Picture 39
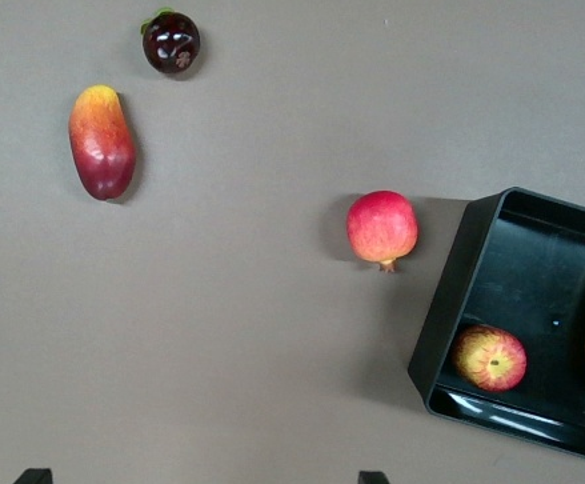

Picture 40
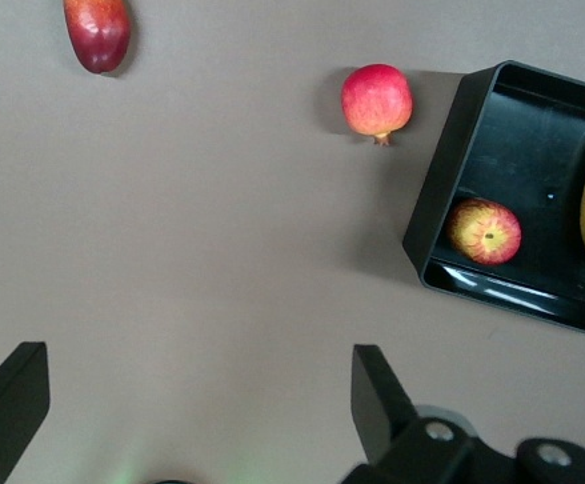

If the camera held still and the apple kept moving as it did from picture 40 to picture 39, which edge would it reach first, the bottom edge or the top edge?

the bottom edge

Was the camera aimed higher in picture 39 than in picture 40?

yes

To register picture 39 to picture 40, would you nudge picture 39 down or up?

up

